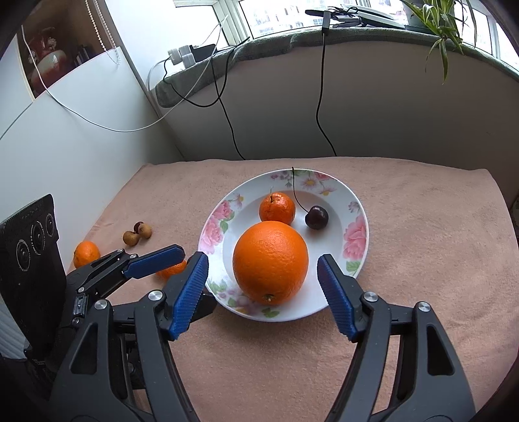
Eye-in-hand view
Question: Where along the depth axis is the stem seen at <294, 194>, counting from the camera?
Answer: I'd estimate 24.1 centimetres.

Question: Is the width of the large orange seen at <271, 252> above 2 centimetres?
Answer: Yes

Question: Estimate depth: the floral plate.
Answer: Somewhere near 17.9 centimetres.

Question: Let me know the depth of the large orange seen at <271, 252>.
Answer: Depth: 13.9 centimetres.

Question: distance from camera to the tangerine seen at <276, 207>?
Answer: Maybe 21.0 centimetres.

